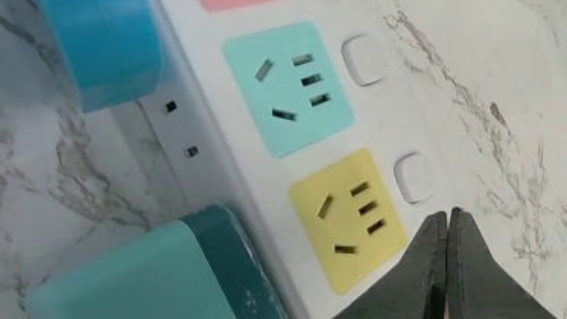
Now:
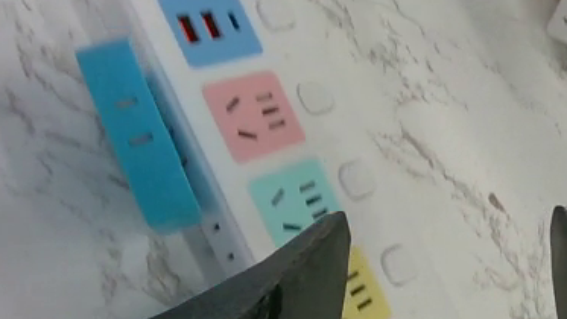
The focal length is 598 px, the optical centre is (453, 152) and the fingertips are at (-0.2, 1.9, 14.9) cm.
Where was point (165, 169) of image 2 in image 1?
out of view
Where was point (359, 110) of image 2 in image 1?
out of view
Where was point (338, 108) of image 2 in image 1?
out of view
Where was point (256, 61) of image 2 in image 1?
out of view
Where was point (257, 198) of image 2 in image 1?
[236, 66]
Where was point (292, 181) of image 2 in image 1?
[283, 50]
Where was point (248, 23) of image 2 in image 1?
out of view
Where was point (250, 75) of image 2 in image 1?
out of view
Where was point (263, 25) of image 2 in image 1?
out of view
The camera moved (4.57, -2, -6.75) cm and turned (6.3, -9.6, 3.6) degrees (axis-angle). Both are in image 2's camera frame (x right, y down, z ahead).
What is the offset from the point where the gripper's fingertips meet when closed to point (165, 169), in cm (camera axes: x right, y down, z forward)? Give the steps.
In image 1: out of view, so can't triangulate
Depth ≈ 18.6 cm
Right of the camera = (x − centre x) × depth ÷ focal length = (165 − 453) × 18.6 ÷ 598 = -9.0 cm
Down from the camera = (y − centre y) × depth ÷ focal length = (169 − 152) × 18.6 ÷ 598 = 0.5 cm
Offset = (right, down, depth) − fingertips = (-9.0, 0.5, 18.6) − (-0.2, 1.9, 14.9) = (-8.8, -1.4, 3.7) cm
Between the fingers? no
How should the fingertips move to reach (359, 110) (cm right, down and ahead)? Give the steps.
In image 1: out of view, so can't triangulate
Depth ≈ 31.9 cm
Right of the camera = (x − centre x) × depth ÷ focal length = (359 − 453) × 31.9 ÷ 598 = -5.0 cm
Down from the camera = (y − centre y) × depth ÷ focal length = (110 − 152) × 31.9 ÷ 598 = -2.2 cm
Offset = (right, down, depth) − fingertips = (-5.0, -2.2, 31.9) − (-0.2, 1.9, 14.9) = (-4.8, -4.1, 17.0) cm
Between the fingers? no
